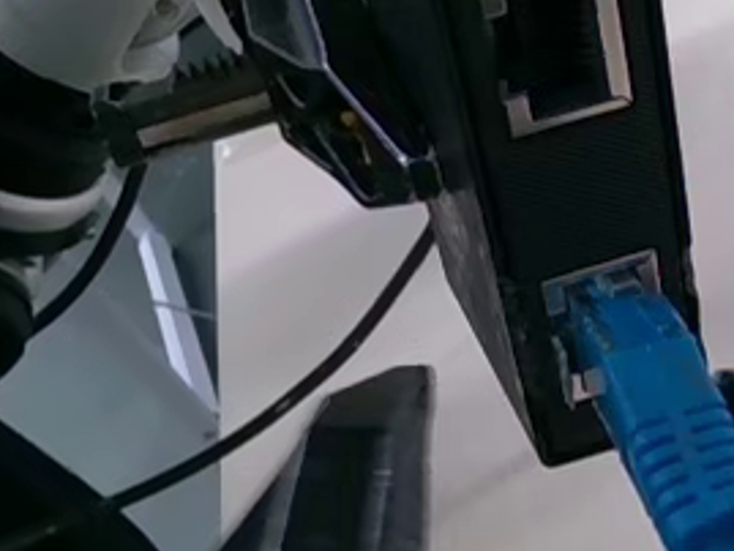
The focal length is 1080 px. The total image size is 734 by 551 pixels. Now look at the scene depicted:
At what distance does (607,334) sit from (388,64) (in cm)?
5.1

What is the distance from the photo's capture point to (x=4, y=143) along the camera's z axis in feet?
0.890

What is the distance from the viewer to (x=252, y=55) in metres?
0.194

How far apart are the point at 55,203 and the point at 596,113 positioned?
212 millimetres

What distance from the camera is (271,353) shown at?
403mm

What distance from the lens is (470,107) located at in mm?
103

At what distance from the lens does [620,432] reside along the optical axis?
8.3 centimetres

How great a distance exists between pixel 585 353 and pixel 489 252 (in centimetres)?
1.5

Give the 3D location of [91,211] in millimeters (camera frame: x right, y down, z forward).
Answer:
(-74, -17, 304)

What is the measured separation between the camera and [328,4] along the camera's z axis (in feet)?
0.480

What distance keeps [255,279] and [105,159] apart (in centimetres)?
17.1

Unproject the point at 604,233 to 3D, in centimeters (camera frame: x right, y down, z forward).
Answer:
(2.4, -0.4, 10.8)

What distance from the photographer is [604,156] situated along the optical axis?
0.346 ft

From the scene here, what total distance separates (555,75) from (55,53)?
0.587 ft

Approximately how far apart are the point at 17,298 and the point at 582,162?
228mm

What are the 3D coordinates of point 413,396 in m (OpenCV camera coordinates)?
(0.004, 0.011, 0.093)

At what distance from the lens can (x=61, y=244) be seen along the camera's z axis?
303mm

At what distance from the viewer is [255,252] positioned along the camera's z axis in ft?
1.564
